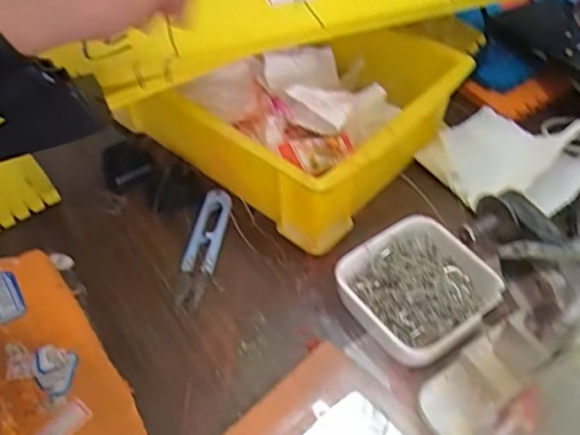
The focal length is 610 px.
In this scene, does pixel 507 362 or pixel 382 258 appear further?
pixel 382 258

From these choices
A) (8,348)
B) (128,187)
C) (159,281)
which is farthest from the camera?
(128,187)

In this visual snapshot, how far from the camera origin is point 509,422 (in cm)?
30.6

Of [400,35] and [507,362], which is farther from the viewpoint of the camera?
[400,35]

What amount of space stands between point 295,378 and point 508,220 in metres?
0.161

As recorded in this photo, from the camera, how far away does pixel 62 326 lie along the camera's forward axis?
378mm

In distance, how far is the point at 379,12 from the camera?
1.399ft

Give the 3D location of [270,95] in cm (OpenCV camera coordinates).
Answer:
(-1.5, -9.2, 46.2)

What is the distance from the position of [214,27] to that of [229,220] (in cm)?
13.6

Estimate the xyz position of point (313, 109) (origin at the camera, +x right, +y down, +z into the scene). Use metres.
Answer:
(0.018, -0.080, 0.451)

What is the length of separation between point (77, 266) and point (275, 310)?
14.3cm

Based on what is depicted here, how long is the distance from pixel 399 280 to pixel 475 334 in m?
0.055

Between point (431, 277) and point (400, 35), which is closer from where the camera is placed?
point (431, 277)

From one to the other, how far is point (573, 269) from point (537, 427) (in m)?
0.121

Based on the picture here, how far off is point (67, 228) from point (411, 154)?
0.856ft

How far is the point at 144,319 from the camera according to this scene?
0.393m

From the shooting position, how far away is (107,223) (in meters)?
0.441

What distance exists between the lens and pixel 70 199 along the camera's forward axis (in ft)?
1.514

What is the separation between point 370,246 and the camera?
389mm

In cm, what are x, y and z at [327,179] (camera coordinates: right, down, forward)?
(2.3, -2.3, 36.9)

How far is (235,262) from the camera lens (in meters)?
0.419

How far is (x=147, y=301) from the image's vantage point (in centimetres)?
40.2

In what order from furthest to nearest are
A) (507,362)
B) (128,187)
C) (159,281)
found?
(128,187) > (159,281) > (507,362)
